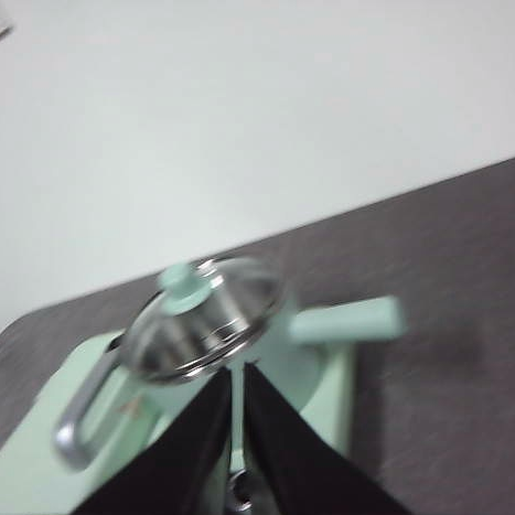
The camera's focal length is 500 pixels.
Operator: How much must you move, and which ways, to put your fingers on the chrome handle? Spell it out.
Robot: Left thirteen centimetres; down twenty-two centimetres; forward twenty-two centimetres.
